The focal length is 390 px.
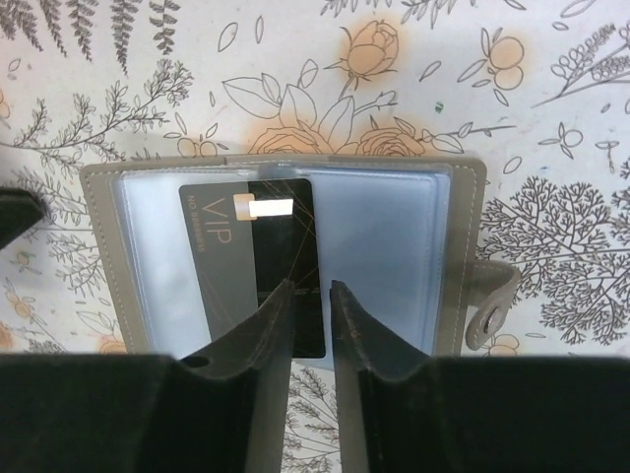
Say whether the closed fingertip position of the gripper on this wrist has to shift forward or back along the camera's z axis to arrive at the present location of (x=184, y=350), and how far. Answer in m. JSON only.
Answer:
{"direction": "forward", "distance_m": 0.049}

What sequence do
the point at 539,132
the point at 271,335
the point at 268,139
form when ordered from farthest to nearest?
the point at 268,139
the point at 539,132
the point at 271,335

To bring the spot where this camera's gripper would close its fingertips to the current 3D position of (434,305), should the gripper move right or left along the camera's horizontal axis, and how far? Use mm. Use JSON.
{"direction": "right", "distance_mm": 52}

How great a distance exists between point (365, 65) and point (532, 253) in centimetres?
9.6

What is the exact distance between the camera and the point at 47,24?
0.164 metres

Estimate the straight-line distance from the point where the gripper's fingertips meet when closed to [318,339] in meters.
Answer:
0.041

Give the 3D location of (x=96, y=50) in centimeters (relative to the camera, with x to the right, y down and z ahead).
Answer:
(-9.4, -8.1, 16.3)

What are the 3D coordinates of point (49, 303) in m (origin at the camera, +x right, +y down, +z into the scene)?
(-0.165, 0.039, 0.237)

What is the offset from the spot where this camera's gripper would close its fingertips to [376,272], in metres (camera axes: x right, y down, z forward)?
(0.027, -0.006, 0.014)

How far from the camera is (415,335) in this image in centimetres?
17.2

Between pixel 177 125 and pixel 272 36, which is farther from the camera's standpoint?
pixel 177 125

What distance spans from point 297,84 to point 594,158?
10.9 centimetres

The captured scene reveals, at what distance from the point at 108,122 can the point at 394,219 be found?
0.446 feet

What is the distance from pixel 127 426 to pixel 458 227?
14.0cm

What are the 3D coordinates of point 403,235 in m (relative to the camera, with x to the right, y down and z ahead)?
(0.035, -0.002, 0.155)

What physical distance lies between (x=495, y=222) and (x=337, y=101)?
7.6 centimetres

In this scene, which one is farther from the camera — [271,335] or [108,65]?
[108,65]

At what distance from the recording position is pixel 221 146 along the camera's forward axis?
0.166m

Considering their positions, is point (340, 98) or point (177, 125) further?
point (177, 125)

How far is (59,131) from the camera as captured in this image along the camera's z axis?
0.185 metres

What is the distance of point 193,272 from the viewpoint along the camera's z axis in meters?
0.177

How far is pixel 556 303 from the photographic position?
15.5 cm

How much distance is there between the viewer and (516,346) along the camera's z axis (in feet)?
0.547

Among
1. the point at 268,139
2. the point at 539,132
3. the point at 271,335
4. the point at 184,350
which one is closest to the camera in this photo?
the point at 271,335

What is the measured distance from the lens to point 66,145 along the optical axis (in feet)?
0.613

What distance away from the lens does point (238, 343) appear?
87mm

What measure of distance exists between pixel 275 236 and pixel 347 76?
0.069 m
